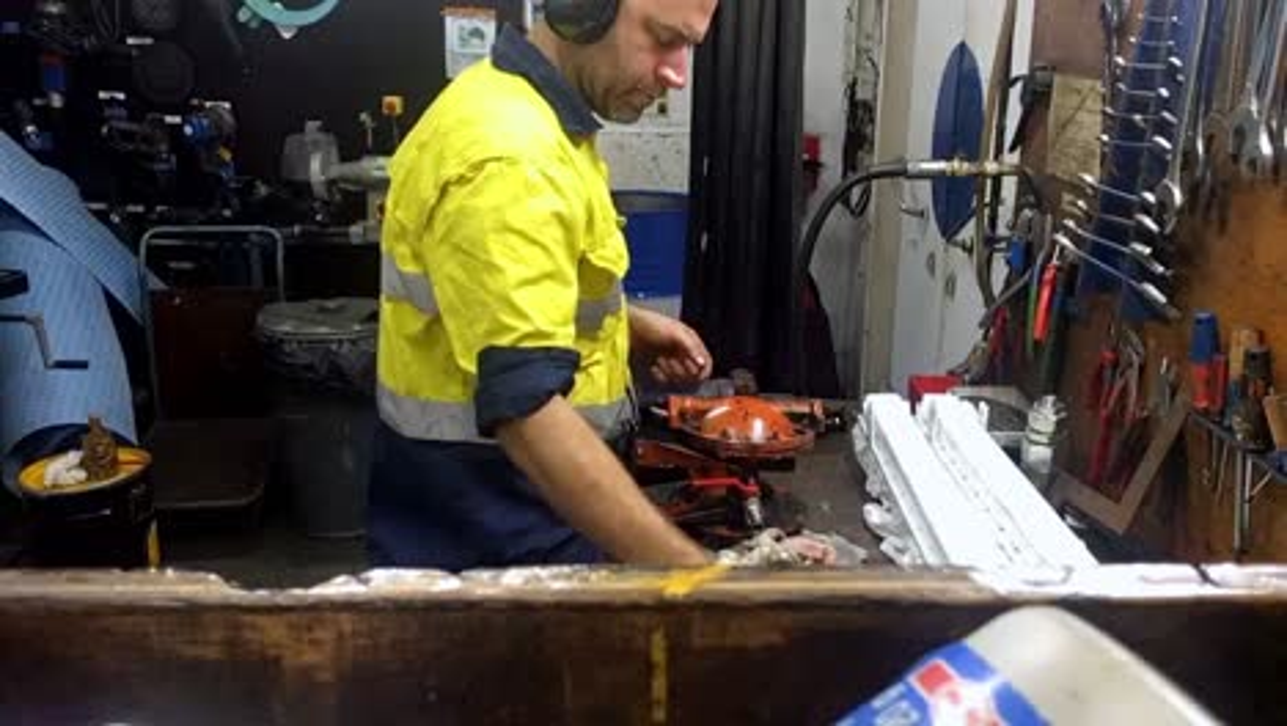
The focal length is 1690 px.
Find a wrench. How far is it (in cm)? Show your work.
Location: (1123, 279)
Opposite edges: (1054, 235), (1181, 314)
Apparent size = sqrt((1181 - 1054)^2 + (314 - 235)^2) = 150 px
Physical size: about 24.9 cm
Depth = focal length * physical size / apparent size = 1690 * 24.9 / 150 = 280.5 cm
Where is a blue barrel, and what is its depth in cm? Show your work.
Location: (655, 243)
Opposite edges: (653, 193), (658, 295)
Apparent size = sqrt((658 - 653)^2 + (295 - 193)^2) = 102 px
Physical size: about 27.7 cm
Depth = focal length * physical size / apparent size = 1690 * 27.7 / 102 = 459.0 cm
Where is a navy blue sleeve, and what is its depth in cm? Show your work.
Location: (521, 383)
Opposite edges: (474, 408), (578, 353)
Apparent size = sqrt((578 - 474)^2 + (408 - 353)^2) = 118 px
Physical size: about 16.8 cm
Depth = focal length * physical size / apparent size = 1690 * 16.8 / 118 = 240.6 cm
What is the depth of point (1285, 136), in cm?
253.6
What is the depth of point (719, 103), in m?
4.827
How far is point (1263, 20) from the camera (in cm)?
257.1
